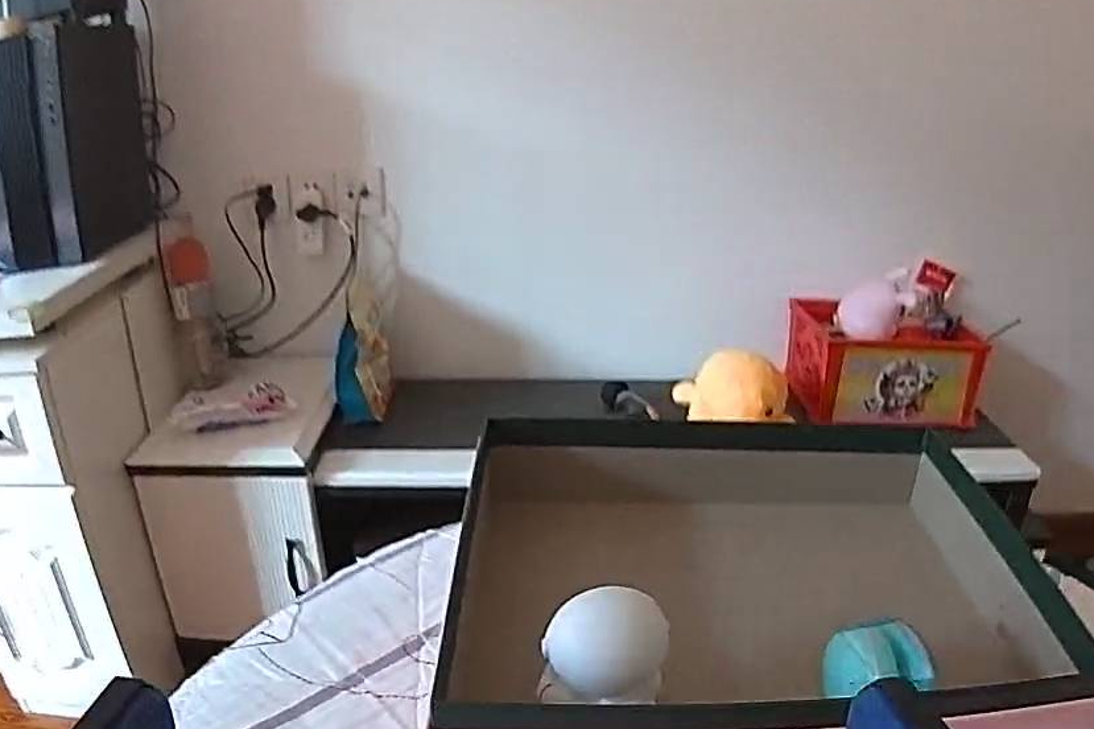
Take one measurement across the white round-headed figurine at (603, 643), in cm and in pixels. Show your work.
Actual size ≈ 4.9 cm
Opposite edges: (541, 642), (668, 646)
Size in the image = √((668 - 541)² + (646 - 642)²) = 127 px
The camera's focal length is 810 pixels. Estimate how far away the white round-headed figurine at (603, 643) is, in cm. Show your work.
Distance from the camera = focal length × actual size / size in the image = 810 × 4.9 / 127 = 31.3 cm
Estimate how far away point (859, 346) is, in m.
1.24
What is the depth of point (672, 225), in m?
1.37
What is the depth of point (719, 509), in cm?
48.5
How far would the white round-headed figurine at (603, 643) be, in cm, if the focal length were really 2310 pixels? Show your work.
Distance from the camera = focal length × actual size / size in the image = 2310 × 4.9 / 127 = 89.1 cm
